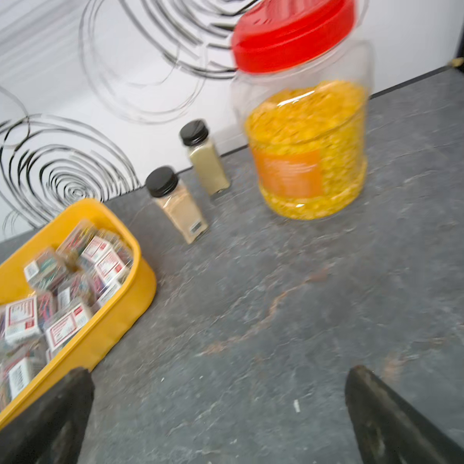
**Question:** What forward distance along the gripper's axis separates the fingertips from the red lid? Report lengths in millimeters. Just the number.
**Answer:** 179

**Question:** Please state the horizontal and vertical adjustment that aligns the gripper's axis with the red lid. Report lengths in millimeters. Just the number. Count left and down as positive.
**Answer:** (-50, -127)

